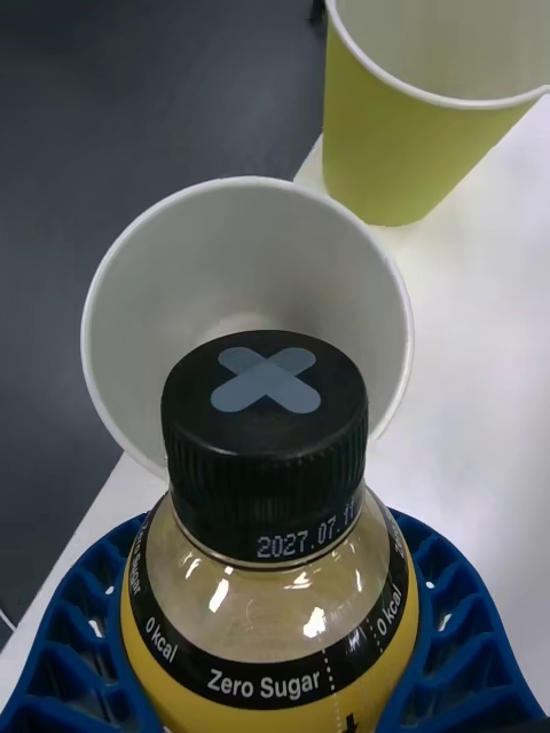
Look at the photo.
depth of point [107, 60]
About 23.9 in from the camera.
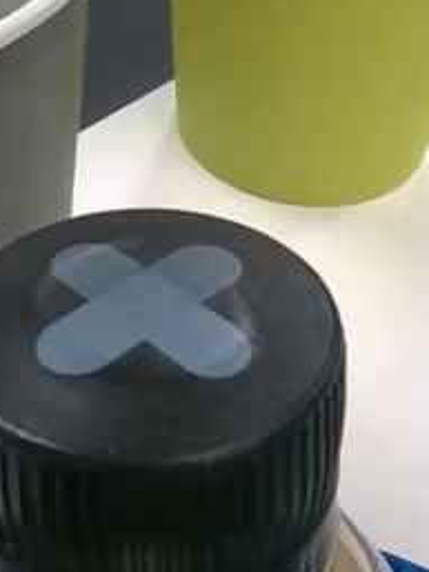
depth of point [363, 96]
About 17.7 in from the camera.
